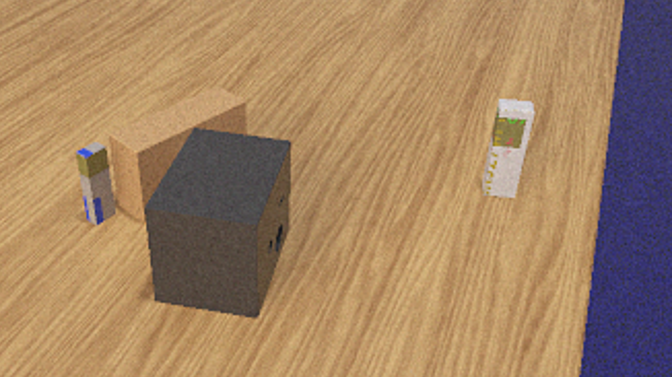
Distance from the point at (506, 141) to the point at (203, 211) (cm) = 23
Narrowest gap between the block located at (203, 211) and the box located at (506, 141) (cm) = 15
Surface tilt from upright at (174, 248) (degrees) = 0
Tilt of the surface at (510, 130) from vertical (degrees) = 0
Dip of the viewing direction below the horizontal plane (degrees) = 37
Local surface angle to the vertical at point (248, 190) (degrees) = 90
